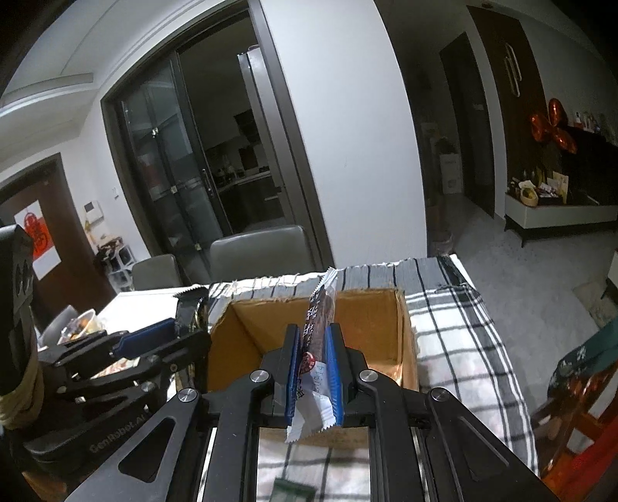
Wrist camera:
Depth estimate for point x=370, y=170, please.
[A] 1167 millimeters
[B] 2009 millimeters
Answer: [A] 1167 millimeters
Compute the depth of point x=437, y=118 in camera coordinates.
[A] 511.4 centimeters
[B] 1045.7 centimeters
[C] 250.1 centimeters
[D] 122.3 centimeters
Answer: [C] 250.1 centimeters
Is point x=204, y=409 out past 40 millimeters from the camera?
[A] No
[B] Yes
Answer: [B] Yes
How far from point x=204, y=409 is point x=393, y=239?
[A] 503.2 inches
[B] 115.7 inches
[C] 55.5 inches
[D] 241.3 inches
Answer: [C] 55.5 inches
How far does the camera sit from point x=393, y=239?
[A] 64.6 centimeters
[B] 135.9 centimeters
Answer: [B] 135.9 centimeters
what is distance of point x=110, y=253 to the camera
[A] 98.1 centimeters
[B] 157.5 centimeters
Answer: [B] 157.5 centimeters
